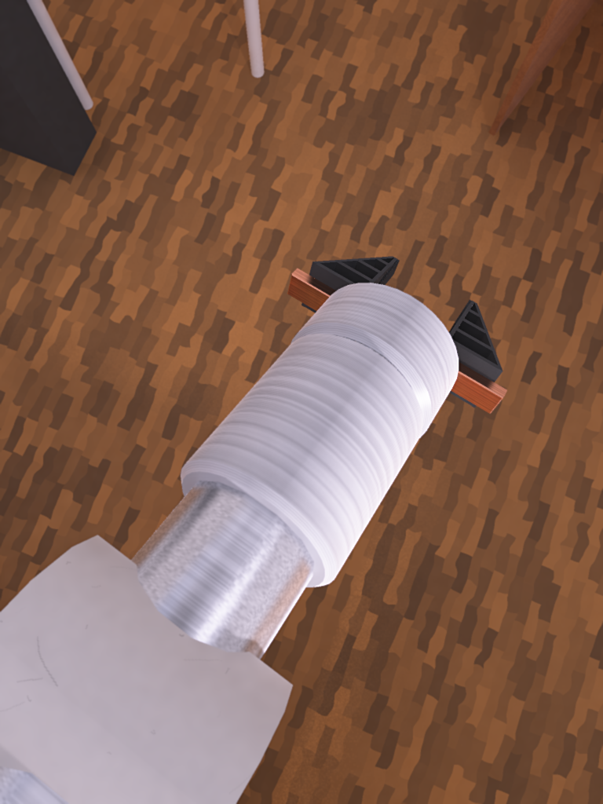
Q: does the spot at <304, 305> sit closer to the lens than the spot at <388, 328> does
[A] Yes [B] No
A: [B]
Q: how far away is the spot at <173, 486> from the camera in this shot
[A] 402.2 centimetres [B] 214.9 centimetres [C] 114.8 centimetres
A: [C]
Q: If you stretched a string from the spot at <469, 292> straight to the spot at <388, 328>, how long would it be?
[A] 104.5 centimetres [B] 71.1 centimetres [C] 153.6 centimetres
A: [A]
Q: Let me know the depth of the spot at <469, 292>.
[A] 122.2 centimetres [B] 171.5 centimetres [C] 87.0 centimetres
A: [A]
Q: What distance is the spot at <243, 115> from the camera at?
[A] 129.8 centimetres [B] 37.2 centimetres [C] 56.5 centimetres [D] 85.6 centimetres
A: [A]
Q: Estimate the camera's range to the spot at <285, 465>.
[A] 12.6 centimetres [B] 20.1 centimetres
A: [B]
